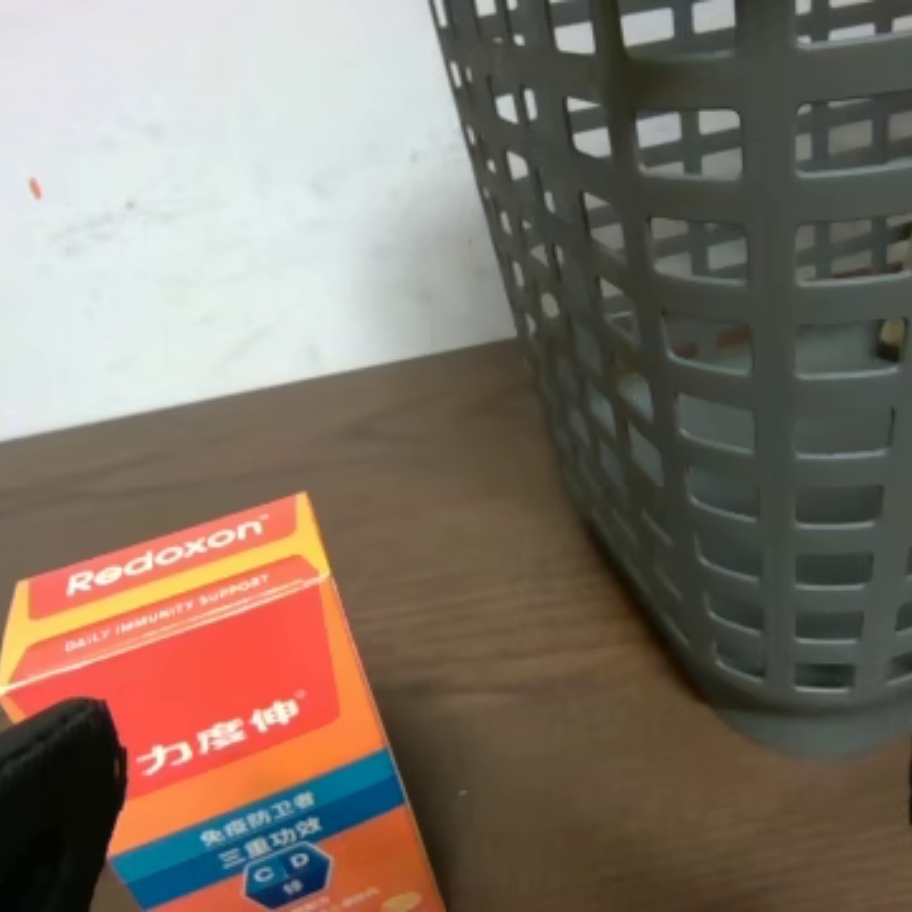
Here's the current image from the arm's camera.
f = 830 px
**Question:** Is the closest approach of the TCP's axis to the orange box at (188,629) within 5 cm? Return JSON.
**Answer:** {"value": false}

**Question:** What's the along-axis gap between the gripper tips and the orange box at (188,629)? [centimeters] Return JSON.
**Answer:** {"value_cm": 6.4}

